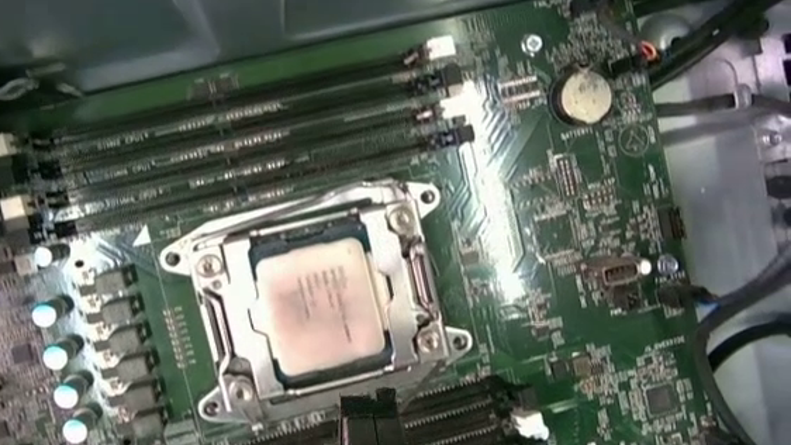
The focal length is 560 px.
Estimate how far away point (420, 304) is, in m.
0.202
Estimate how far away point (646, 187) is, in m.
0.216
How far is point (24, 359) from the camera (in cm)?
19.3
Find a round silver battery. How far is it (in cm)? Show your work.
Location: (580, 96)
Edge pixels: (557, 79), (605, 116)
Size in pixels = sqrt((605 - 557)^2 + (116 - 79)^2) = 61 px
Real size ≈ 2.2 cm
Depth = focal length * real size / size in pixels = 560 * 2.2 / 61 = 20.2 cm
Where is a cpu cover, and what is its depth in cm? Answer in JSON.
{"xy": [420, 278], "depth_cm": 20.1}
